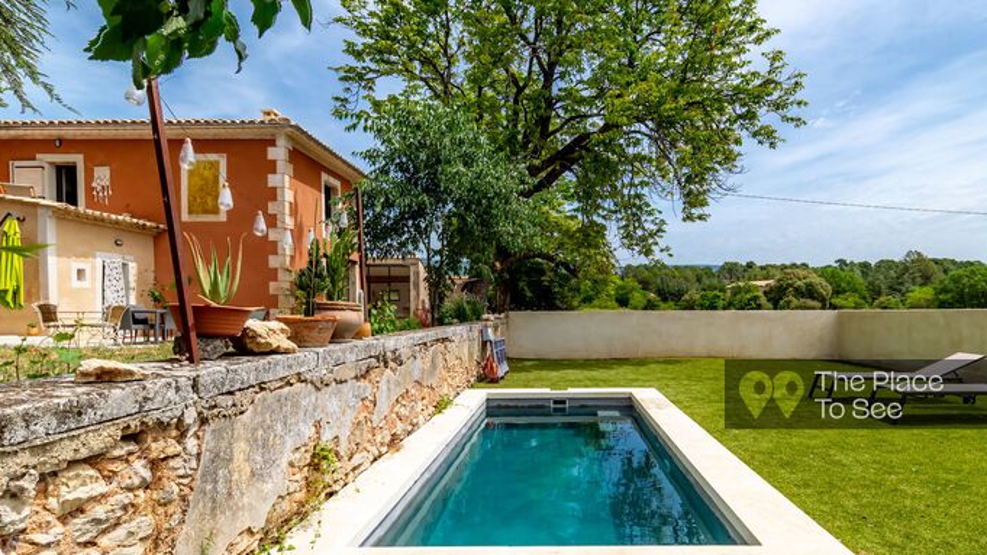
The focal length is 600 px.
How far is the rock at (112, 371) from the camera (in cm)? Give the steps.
Edge pixels: (74, 373), (149, 373)
Actual size ≈ 31.2 cm
Apparent size = 149 - 74 = 75 px
Depth = focal length · actual size / apparent size = 600 · 31.2 / 75 = 249.6 cm
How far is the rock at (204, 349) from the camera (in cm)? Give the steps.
Edge pixels: (172, 347), (235, 350)
Actual size ≈ 37.7 cm
Apparent size = √((235 - 172)² + (350 - 347)²) = 63 px
Depth = focal length · actual size / apparent size = 600 · 37.7 / 63 = 359.0 cm
